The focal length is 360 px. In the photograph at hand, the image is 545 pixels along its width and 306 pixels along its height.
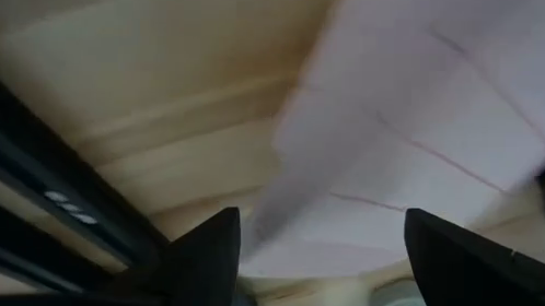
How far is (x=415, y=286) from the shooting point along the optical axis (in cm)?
37.1

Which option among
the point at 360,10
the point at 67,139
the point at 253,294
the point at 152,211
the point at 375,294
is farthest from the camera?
the point at 375,294

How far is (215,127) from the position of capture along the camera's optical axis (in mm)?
173

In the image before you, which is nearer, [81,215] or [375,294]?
[81,215]

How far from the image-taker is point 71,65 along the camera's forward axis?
13.8 centimetres

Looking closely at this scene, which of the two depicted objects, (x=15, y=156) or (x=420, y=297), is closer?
(x=15, y=156)

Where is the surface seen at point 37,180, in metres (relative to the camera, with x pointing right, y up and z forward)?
(-0.100, -0.012, 0.155)

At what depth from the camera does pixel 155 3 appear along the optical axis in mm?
127

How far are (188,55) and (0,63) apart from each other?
0.066 m

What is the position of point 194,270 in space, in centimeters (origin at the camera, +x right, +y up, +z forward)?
(-1.5, -2.3, 6.9)

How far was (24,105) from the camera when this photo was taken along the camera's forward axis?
0.480 feet

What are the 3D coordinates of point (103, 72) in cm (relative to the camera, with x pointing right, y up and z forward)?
(-6.6, 3.1, 14.3)

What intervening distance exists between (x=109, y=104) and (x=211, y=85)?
0.044 m

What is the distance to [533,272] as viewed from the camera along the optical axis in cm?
6.2

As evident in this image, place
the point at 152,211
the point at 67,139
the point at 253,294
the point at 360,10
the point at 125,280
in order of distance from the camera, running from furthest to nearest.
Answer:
the point at 253,294
the point at 152,211
the point at 67,139
the point at 360,10
the point at 125,280

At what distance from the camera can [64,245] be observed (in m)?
0.214

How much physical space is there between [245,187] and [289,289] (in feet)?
0.578

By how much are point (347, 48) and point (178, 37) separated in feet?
0.226

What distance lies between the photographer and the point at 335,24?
0.144 metres

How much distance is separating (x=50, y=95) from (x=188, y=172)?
72mm

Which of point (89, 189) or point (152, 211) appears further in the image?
point (152, 211)

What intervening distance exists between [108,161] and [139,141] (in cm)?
2.1

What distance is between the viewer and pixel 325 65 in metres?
0.157
